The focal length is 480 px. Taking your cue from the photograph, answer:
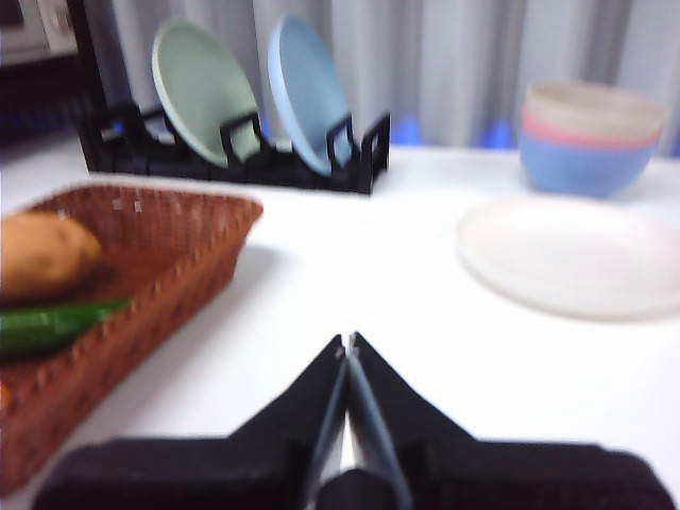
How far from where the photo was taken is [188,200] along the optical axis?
413 mm

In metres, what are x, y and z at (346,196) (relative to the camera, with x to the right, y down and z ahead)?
(-0.002, -0.070, 0.579)

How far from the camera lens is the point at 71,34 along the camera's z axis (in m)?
0.77

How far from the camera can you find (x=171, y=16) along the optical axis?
2.499ft

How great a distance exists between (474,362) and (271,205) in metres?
0.32

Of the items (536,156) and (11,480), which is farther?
(536,156)

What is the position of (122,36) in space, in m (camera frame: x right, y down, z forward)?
(-0.360, -0.346, 0.767)

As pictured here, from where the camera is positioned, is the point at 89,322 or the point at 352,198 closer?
the point at 89,322

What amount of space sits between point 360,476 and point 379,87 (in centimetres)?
72.3

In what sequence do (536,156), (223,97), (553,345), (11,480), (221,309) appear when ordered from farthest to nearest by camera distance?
(223,97), (536,156), (221,309), (553,345), (11,480)

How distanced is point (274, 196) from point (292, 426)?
514mm

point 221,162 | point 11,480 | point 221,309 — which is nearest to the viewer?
point 11,480

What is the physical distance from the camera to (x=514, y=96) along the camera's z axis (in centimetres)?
72.5

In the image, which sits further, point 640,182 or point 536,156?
point 640,182

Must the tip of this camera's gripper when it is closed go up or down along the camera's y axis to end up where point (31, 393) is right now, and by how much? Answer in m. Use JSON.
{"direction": "down", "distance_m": 0.029}

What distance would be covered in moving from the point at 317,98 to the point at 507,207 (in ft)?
0.95

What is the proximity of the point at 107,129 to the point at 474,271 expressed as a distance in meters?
0.54

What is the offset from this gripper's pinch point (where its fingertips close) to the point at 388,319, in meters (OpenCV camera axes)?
(0.029, 0.019, 0.233)

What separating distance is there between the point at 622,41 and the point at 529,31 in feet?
0.41

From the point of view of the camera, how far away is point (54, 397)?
0.21 metres

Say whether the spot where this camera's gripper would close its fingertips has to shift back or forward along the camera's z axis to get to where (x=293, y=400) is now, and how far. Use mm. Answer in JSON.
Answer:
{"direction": "back", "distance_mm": 31}

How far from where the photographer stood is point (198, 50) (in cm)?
61.7

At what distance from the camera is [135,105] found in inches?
26.97

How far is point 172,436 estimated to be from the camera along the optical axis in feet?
0.86

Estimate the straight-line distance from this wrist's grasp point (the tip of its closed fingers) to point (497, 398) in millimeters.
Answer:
192

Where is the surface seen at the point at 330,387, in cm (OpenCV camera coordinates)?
(-0.4, 2.7, 9.8)

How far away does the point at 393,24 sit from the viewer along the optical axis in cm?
71.5
